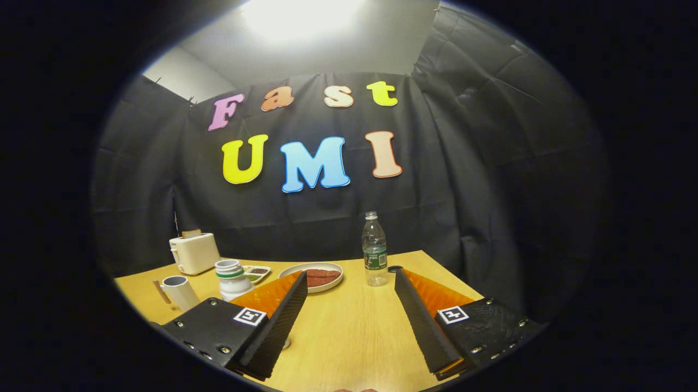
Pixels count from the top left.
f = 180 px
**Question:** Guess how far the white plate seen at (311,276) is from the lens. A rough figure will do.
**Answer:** 0.50 meters

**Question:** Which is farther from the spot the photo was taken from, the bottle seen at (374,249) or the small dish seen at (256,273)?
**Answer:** the small dish

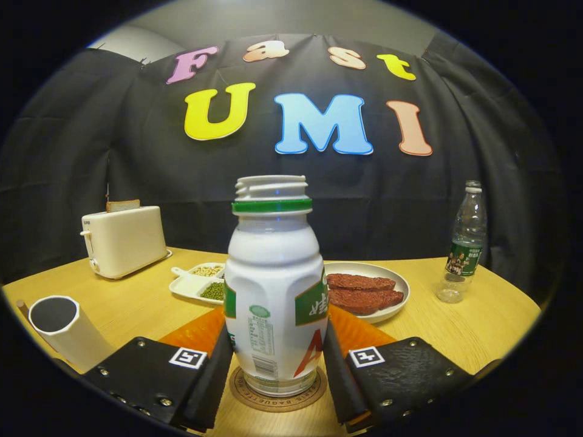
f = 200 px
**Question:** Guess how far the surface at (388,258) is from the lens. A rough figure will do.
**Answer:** 0.66 meters

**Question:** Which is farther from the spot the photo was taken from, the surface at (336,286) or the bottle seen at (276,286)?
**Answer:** the surface at (336,286)

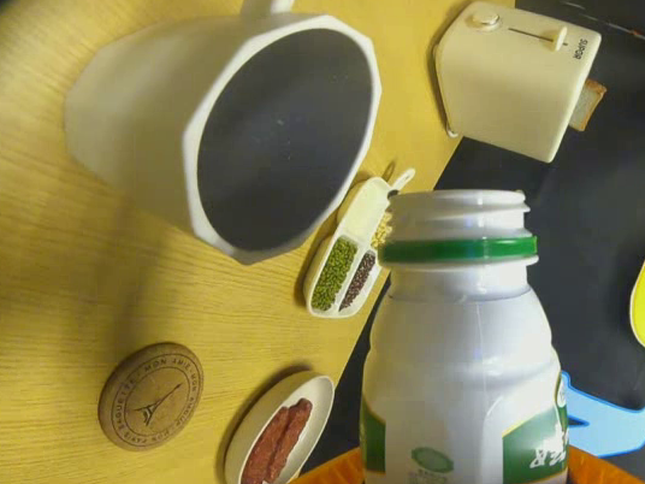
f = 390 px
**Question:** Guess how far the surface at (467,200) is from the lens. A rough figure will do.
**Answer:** 0.08 meters

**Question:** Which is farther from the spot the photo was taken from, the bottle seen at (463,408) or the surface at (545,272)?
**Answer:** the surface at (545,272)

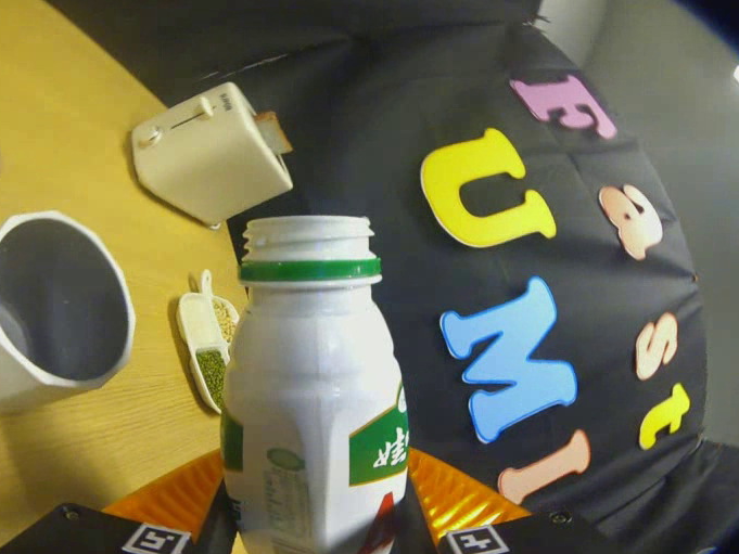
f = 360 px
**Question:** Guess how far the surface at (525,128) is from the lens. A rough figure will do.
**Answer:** 0.88 meters

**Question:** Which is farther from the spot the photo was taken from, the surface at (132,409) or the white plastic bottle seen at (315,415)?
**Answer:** the surface at (132,409)

